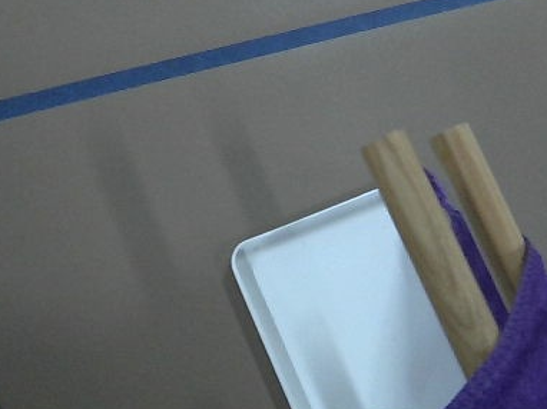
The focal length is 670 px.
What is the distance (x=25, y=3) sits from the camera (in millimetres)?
336

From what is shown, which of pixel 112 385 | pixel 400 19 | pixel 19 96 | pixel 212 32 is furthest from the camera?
pixel 400 19

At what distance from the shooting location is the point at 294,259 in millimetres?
332

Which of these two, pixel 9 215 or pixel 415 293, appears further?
pixel 415 293

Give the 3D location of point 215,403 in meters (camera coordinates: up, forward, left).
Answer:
(-0.094, 0.308, 0.027)

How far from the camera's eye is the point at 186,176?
332mm

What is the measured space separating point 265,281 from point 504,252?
0.125 metres

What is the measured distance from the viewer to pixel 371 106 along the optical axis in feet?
1.188

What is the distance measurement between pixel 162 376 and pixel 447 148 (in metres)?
0.165

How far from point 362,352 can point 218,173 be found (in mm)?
115

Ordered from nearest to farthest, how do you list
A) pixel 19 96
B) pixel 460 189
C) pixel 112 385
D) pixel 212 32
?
pixel 460 189 < pixel 112 385 < pixel 19 96 < pixel 212 32

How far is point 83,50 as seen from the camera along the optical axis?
13.25 inches

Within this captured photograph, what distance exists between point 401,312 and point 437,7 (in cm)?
17.6

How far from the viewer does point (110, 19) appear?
1.127 ft

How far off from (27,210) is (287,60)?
0.153m

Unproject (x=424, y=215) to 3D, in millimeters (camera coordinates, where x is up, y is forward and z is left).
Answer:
(-3, 207, -47)

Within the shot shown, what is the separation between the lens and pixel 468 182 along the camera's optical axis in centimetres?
24.4

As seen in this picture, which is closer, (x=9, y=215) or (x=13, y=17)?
(x=9, y=215)

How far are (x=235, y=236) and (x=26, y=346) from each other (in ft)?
0.360

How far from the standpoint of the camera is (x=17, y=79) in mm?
326

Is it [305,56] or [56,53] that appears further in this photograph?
[305,56]

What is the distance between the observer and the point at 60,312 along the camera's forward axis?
0.304 meters

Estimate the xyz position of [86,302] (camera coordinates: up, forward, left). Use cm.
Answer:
(-4.6, 30.8, 8.7)
